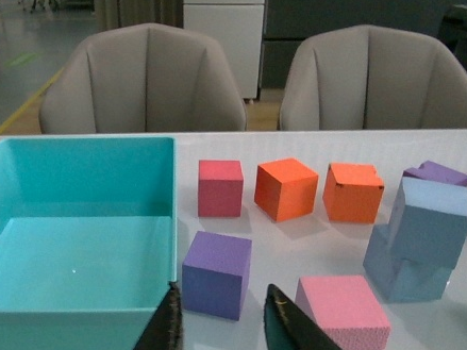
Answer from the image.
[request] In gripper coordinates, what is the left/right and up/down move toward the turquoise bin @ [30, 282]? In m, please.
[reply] 0.168 metres left, then 0.251 metres down.
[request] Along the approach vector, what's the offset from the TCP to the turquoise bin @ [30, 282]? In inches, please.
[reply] 11.2 inches.
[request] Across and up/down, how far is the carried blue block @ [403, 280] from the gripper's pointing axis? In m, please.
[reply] 0.223 metres right, then 0.216 metres down.
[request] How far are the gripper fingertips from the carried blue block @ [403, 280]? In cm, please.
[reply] 39.6 centimetres.
